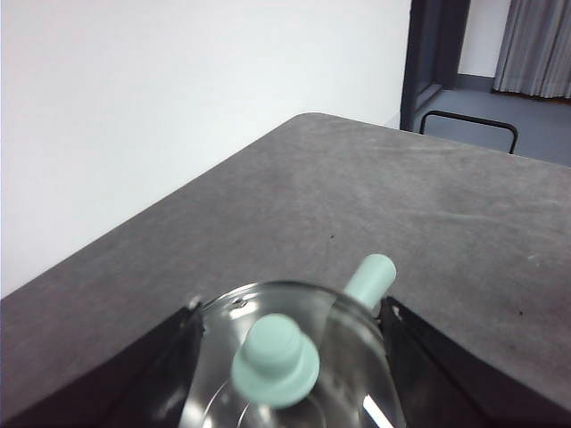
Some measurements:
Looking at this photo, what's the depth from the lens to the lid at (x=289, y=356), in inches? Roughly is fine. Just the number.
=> 9
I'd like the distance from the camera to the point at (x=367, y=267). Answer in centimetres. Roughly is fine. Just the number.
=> 35
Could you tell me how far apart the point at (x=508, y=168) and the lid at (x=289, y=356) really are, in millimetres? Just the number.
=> 625
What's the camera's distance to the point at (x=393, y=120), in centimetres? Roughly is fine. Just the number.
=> 147
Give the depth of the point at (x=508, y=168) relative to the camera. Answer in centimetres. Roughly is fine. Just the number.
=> 70
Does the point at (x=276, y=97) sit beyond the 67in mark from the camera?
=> no
